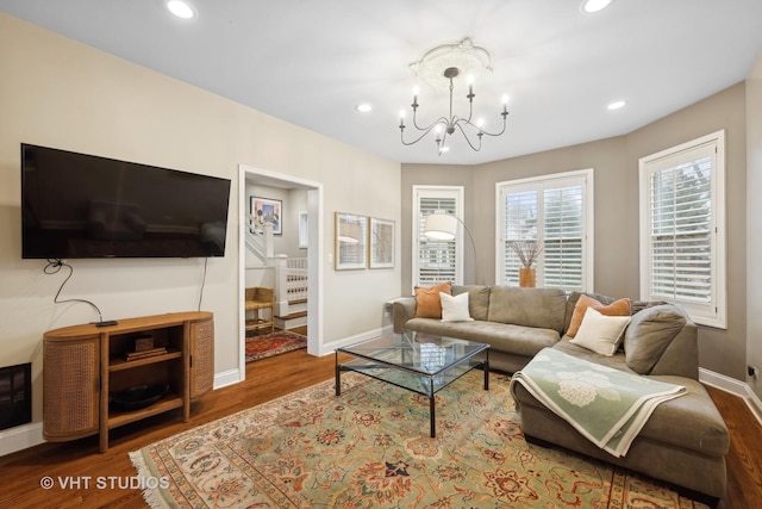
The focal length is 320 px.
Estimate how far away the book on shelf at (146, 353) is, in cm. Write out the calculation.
Edges: (126, 357), (166, 349)
Physical span ≈ 29.2 cm
Apparent span = sqrt((166 - 126)^2 + (357 - 349)^2) = 41 px
Distance = focal length * physical span / apparent span = 320 * 29.2 / 41 = 227.9 cm
